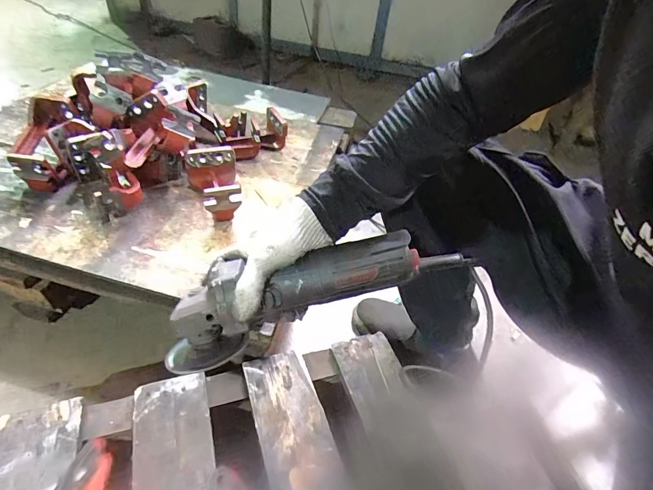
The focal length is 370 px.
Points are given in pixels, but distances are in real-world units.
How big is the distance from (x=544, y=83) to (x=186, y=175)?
72.6 cm

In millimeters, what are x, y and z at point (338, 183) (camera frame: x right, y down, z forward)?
(11, -63, 381)

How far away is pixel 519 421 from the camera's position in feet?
2.23

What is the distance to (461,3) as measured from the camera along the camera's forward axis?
161.5 centimetres

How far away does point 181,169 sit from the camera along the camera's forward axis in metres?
0.83

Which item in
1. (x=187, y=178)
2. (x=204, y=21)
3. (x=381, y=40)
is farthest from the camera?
(x=204, y=21)

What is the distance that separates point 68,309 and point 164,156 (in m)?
0.36

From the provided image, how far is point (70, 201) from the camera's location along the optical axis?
2.422 feet

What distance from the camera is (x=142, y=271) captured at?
63.5 centimetres

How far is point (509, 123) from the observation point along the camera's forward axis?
359mm

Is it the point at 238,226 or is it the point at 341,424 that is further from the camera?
the point at 238,226

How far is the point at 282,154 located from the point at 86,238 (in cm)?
49.1

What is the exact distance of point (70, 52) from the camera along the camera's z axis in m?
1.89

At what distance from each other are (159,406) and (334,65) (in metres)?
1.91

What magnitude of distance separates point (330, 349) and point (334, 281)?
11.60 inches

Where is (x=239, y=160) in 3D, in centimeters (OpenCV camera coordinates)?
(-21.7, -21.0, 90.7)

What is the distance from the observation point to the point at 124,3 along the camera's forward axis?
218.4cm

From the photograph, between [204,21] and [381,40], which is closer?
[381,40]

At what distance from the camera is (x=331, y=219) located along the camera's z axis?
39.5 cm

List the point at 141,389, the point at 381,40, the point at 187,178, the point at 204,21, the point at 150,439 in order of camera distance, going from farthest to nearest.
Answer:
the point at 204,21, the point at 381,40, the point at 187,178, the point at 141,389, the point at 150,439

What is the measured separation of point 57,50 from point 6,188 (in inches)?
62.45

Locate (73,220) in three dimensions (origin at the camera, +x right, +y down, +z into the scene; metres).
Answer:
(-0.494, -0.049, 0.706)

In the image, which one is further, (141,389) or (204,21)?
(204,21)
